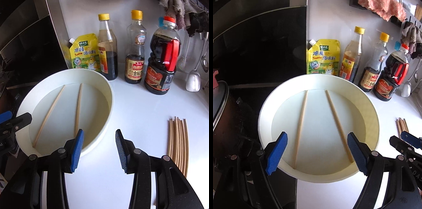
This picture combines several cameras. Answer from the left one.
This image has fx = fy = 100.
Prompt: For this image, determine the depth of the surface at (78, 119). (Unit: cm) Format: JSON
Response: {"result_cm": 25.0}

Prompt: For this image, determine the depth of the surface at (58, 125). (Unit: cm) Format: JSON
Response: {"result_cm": 24.3}

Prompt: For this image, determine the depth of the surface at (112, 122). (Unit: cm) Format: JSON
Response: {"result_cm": 26.5}

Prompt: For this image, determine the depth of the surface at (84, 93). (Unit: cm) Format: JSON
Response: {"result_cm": 30.9}

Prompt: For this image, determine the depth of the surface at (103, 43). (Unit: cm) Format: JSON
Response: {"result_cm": 26.5}

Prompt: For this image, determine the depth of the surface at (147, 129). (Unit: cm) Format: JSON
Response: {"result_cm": 24.1}

